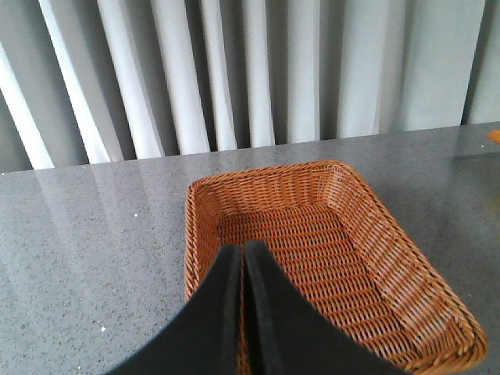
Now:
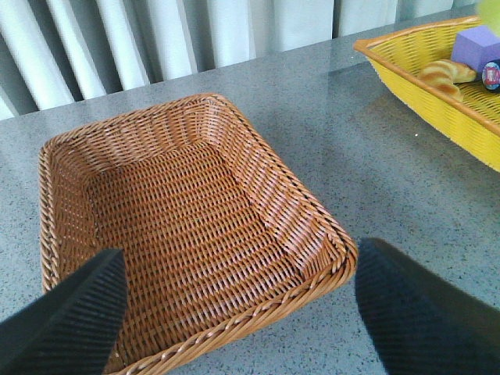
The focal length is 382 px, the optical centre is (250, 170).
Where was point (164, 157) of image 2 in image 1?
[285, 211]
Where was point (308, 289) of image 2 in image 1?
[432, 365]
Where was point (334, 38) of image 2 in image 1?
[463, 125]
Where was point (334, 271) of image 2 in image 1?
[460, 354]
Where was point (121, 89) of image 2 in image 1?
[249, 146]
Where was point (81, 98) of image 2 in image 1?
[215, 149]
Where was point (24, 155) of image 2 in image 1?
[167, 190]
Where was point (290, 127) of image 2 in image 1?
[410, 204]
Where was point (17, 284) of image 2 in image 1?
[153, 297]
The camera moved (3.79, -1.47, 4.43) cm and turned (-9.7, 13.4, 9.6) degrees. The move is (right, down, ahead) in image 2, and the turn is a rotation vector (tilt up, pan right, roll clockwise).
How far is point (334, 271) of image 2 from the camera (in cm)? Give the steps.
Same point in image 1: (460, 354)
Lens distortion: small
With the camera's turn undone = (460, 354) rotated by (9.7, -13.4, -9.6) degrees = (366, 242)
Parallax in x = 366 - 334 = 32 px
Pixels from centre = 366 - 250 = 116 px
Depth = (focal length × move right - pixels from centre × move ahead) / parallax = (382 × 3.79 - 116 × 4.43) / 32 = (1447.78 - 513.88) / 32 = 933.9 / 32 = 29.2 cm
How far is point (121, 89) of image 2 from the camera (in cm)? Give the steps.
Same point in image 1: (249, 146)
Lens distortion: small
With the camera's turn undone = (249, 146) rotated by (9.7, -13.4, -9.6) degrees = (147, 86)
Parallax in x = 147 - 121 = 26 px
Pixels from centre = 147 - 250 = -103 px
Depth = (focal length × move right - pixels from centre × move ahead) / parallax = (382 × 3.79 - (-103) × 4.43) / 26 = (1447.78 - (-456.29)) / 26 = 1904.07 / 26 = 73.2 cm
